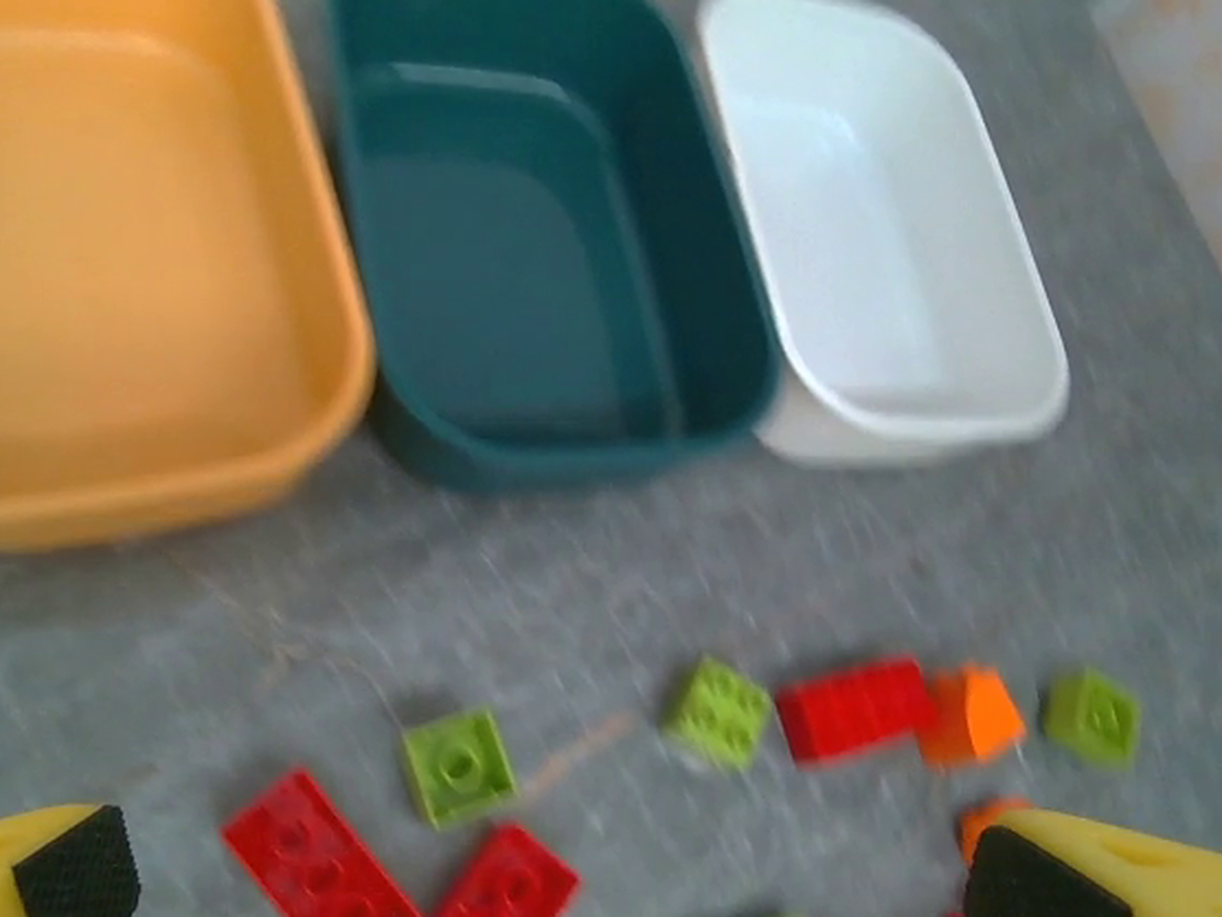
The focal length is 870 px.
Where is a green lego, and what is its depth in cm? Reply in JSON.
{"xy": [1093, 714], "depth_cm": 39.9}
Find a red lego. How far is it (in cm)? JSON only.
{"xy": [295, 843], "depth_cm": 27.2}
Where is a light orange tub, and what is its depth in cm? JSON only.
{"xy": [108, 330], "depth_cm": 32.3}
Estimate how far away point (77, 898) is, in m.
0.08
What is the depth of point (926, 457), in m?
0.43
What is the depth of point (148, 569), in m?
0.30
